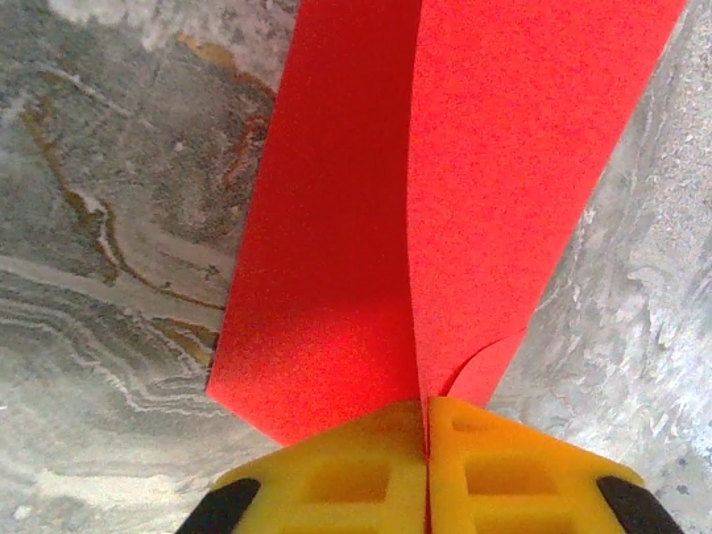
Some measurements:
lateral and vertical gripper move to the red paper at (435,157) (cm; positive means right and up)	[0, 4]
depth at the red paper at (435,157) (cm)	10
